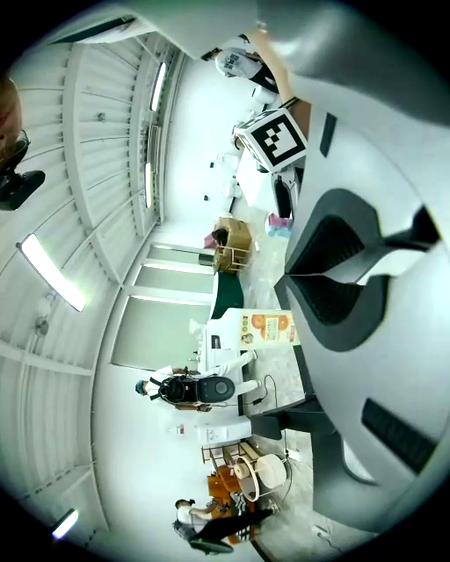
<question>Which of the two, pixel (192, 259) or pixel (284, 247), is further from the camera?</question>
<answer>Pixel (192, 259)</answer>
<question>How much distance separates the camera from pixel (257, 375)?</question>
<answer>1.73 metres</answer>
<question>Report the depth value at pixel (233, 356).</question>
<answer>2.02 metres</answer>
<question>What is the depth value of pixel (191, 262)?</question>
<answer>3.84 metres</answer>
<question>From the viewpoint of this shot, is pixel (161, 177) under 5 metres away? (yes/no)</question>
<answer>Yes</answer>
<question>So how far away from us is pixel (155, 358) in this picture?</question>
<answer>2.14 metres</answer>
